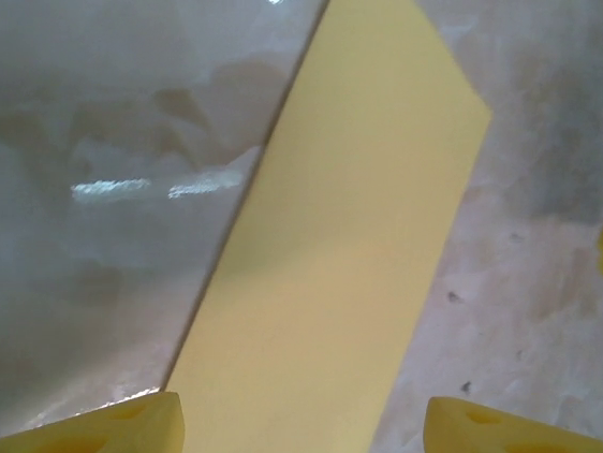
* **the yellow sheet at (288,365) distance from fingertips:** 5.0 cm
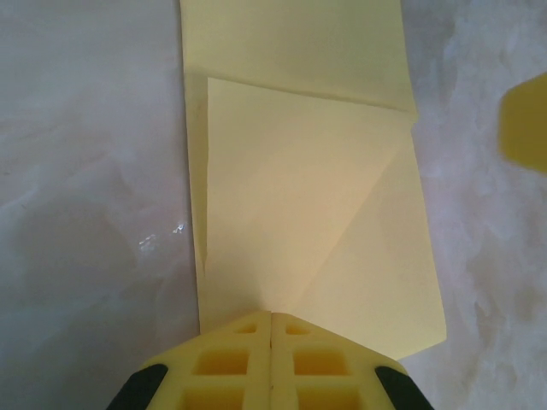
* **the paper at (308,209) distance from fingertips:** 3.8 cm
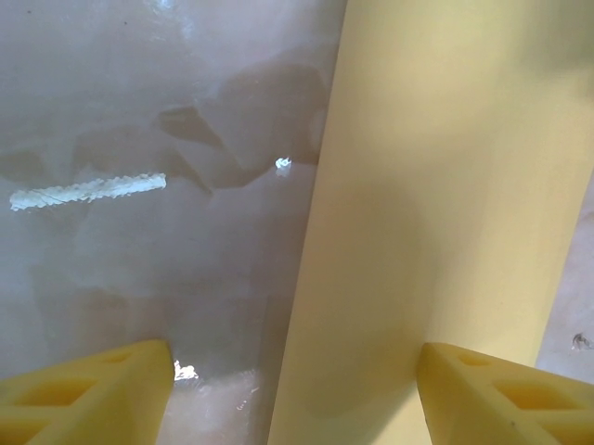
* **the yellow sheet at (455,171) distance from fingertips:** 6.4 cm
